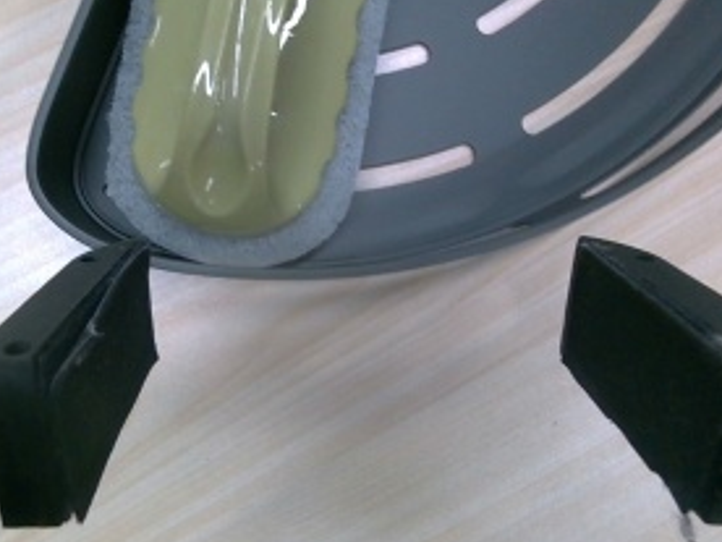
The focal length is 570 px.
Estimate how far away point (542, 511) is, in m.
0.21
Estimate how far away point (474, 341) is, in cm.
20.8
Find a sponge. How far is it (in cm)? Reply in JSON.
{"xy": [231, 168], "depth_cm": 16.2}
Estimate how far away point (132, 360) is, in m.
0.09
